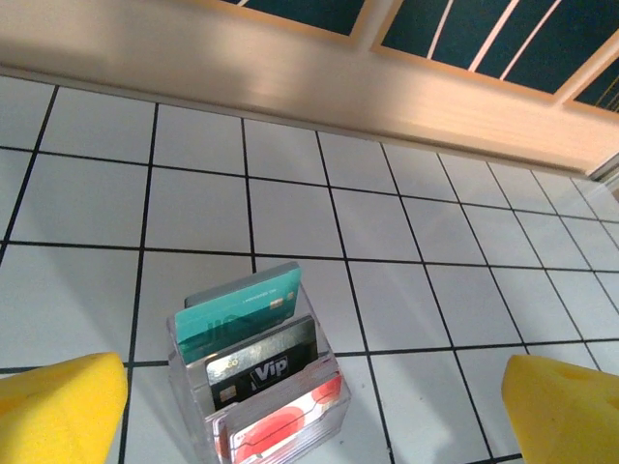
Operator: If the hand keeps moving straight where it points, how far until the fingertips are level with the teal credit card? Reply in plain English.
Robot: Close to 138 millimeters.
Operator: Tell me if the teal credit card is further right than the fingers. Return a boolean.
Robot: False
